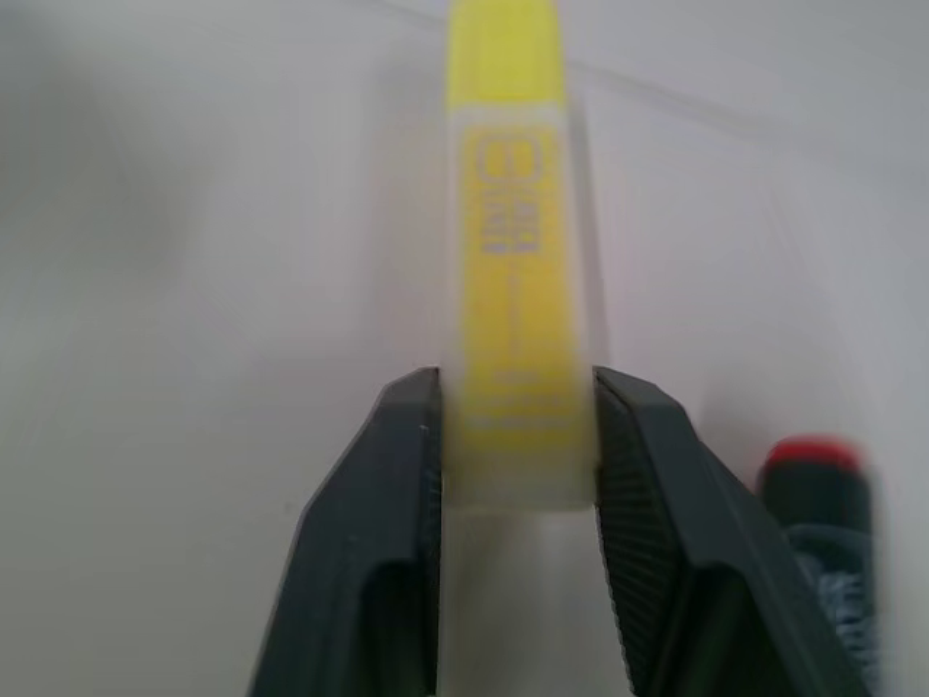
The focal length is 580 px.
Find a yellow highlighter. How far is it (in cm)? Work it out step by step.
Pixel: (517, 378)
Endpoints: (450, 255), (577, 253)
Apparent span = sqrt((577 - 450)^2 + (255 - 253)^2) = 127 px
Physical span ≈ 2.0 cm
Depth = focal length * physical span / apparent span = 580 * 2.0 / 127 = 9.1 cm
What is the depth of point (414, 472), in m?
0.065
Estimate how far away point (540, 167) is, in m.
0.099
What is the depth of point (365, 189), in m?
0.131
